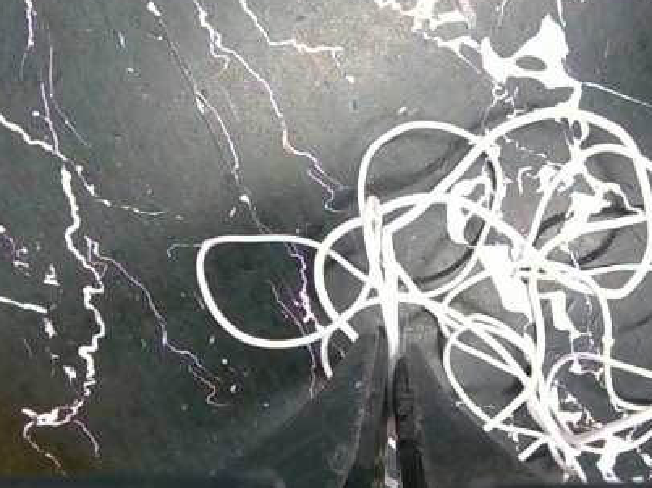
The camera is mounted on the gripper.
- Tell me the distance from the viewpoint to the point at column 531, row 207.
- About 21.8 cm.
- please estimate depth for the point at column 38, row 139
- About 21.0 cm.
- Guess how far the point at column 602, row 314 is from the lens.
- About 22.4 cm.
